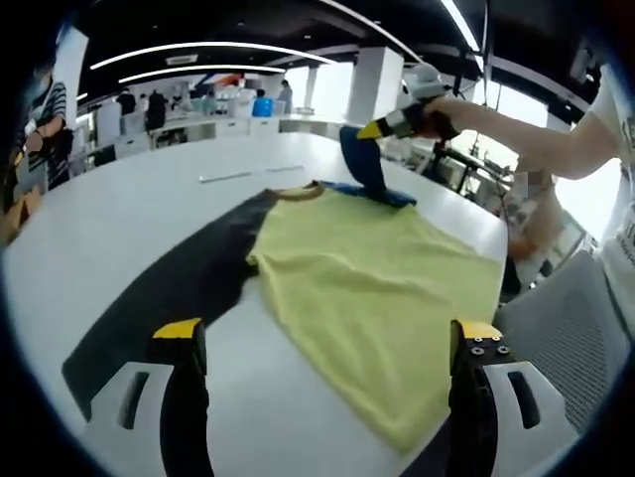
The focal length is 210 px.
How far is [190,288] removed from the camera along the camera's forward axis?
0.620 ft

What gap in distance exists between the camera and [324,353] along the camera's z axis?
0.167m

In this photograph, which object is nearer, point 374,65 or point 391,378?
point 391,378

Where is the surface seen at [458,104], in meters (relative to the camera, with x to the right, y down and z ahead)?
(0.219, -0.215, 0.248)

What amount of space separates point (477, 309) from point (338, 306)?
19.6cm

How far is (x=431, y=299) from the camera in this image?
9.21 inches

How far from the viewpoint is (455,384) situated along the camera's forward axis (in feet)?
0.210

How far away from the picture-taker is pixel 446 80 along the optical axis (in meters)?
2.977

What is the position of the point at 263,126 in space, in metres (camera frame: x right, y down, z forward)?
(-0.751, -1.287, 2.193)

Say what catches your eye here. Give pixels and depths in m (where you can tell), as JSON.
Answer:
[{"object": "round white table", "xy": [119, 220]}, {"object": "dark rectangular template sheet", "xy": [169, 299], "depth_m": 0.170}, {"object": "blue sleeve", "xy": [365, 164], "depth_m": 0.397}]

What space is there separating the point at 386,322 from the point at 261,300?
5.23 inches

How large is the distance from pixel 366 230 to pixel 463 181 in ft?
5.876

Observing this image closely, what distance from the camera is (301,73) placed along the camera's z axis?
4938 mm

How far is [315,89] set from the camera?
16.156 feet

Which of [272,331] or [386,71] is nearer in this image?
[272,331]

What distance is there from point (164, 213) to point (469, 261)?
557mm

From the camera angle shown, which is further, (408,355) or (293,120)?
(293,120)

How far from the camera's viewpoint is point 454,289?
0.829 ft
